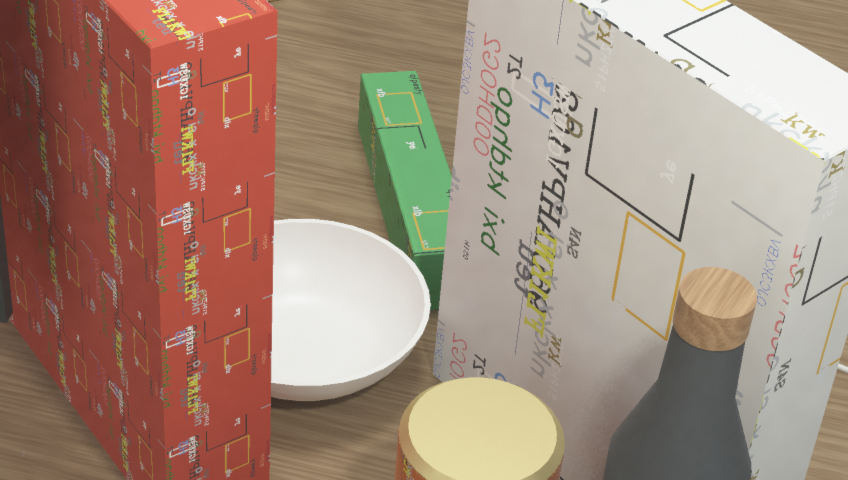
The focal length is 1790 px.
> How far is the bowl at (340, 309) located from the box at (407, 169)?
Around 97 millimeters
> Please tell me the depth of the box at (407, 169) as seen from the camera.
Around 1046 millimeters
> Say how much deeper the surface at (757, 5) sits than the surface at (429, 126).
Around 214 millimeters
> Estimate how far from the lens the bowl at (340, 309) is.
Around 1005 millimeters
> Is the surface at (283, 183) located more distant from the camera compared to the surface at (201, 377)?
Yes
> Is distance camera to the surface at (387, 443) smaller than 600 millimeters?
No
